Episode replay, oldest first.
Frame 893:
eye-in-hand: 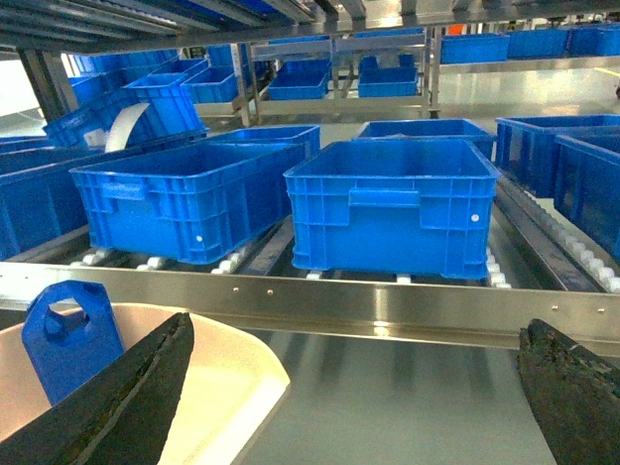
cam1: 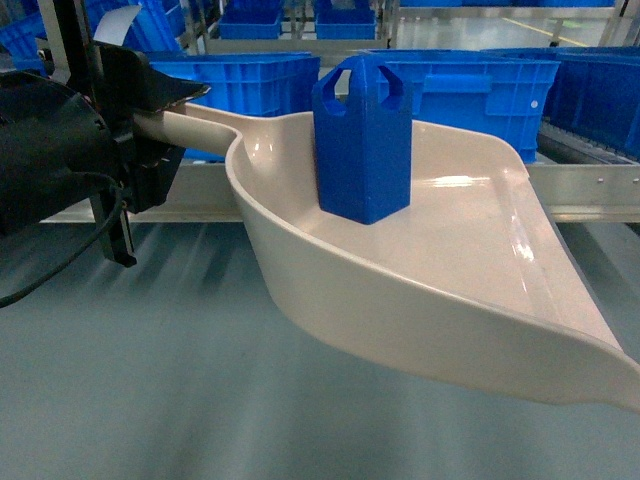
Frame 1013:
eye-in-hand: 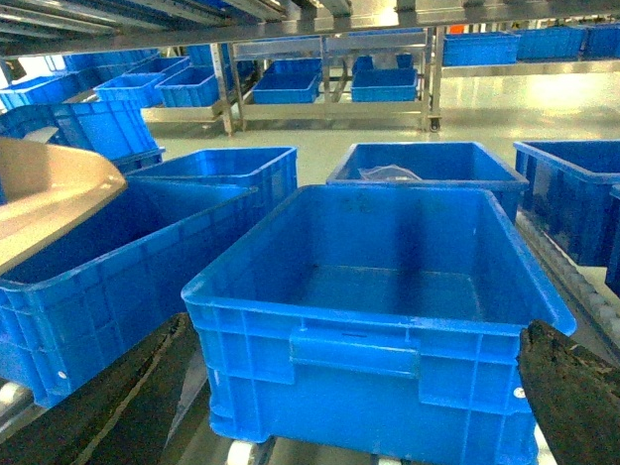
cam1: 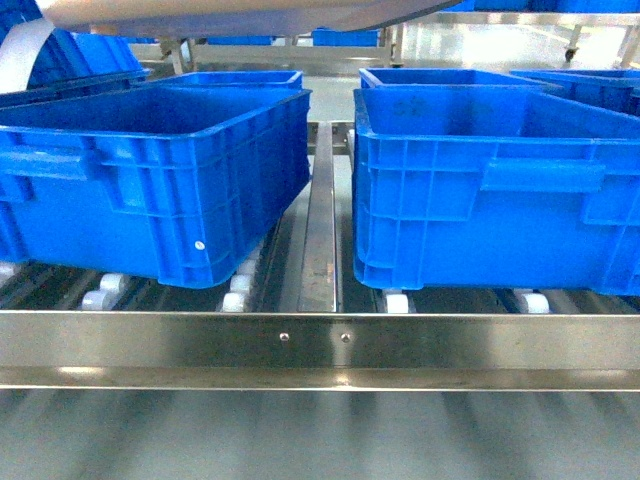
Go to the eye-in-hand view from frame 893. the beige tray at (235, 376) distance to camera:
273 mm
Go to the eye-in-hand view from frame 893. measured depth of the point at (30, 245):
792 mm
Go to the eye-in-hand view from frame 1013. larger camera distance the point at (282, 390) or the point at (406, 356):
The point at (282, 390)
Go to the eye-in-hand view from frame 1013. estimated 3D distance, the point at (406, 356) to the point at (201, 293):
193 mm
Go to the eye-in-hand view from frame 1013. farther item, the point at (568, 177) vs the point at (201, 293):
The point at (568, 177)
